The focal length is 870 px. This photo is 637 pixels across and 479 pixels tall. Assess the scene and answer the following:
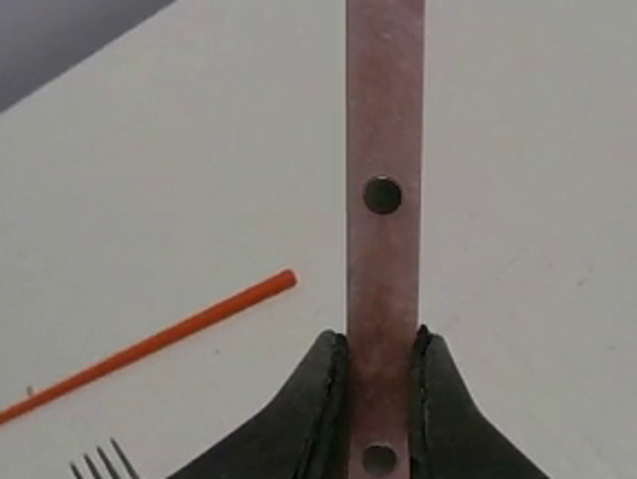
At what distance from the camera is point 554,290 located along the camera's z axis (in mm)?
359

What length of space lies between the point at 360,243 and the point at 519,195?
0.280 metres

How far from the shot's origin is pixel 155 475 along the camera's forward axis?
1.242 feet

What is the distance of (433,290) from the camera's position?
0.384 metres

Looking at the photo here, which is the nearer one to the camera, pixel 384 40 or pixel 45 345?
pixel 384 40

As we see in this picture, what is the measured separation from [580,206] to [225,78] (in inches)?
10.15

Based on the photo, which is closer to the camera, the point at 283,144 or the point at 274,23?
the point at 283,144

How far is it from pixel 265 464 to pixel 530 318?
11.05 inches

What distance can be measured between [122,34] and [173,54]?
0.061 meters

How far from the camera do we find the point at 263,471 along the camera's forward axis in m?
0.088

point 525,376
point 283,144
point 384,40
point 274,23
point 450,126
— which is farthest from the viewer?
point 274,23

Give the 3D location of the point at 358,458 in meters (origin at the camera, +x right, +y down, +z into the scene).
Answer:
(0.006, 0.034, 0.134)

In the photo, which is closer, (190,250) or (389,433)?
(389,433)

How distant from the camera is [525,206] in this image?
0.394 m

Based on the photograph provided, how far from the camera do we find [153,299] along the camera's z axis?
448 millimetres

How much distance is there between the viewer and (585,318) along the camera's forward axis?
344mm

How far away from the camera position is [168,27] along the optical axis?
61.6 centimetres

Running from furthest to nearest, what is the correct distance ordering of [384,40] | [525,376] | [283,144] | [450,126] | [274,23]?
[274,23] > [283,144] > [450,126] > [525,376] > [384,40]

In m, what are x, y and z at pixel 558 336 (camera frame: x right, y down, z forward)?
(0.098, 0.040, 0.344)

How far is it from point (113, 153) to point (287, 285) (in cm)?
18.3

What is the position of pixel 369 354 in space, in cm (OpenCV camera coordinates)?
(0.8, 1.8, 13.5)

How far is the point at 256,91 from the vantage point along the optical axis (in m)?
0.530

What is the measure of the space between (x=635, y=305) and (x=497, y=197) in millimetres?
91
